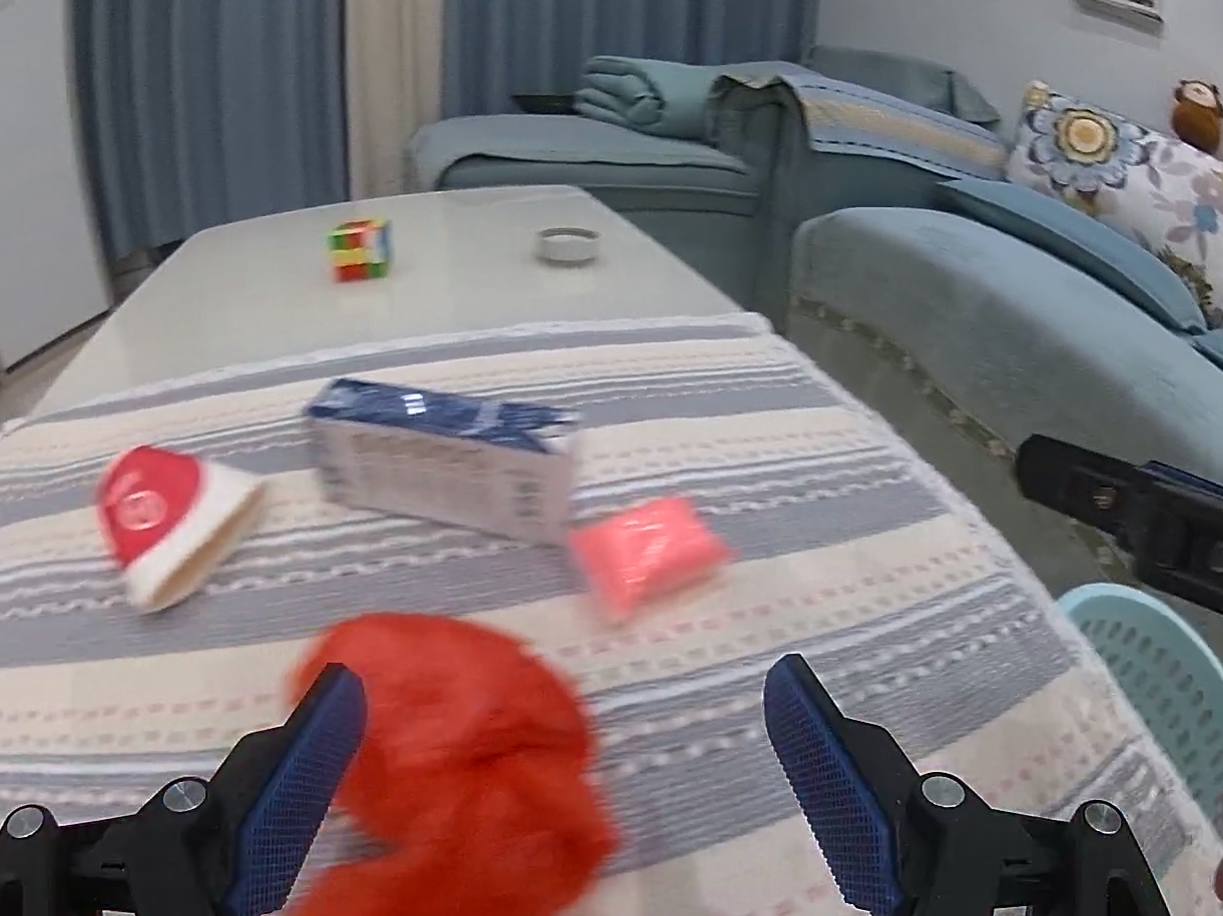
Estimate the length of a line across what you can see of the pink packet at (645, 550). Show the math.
Real size ≈ 5.9 cm
Endpoints: (585, 582), (702, 521)
Apparent size = √((702 - 585)² + (582 - 521)²) = 132 px
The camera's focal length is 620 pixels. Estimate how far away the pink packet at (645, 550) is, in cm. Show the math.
Distance = focal length × real size / apparent size = 620 × 5.9 / 132 = 27.7 cm
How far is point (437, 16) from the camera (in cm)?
158.1
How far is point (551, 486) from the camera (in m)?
0.270
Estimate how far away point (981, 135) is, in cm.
106.2
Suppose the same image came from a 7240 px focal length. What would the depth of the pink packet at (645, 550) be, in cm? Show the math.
Distance = focal length × real size / apparent size = 7240 × 5.9 / 132 = 323.6 cm
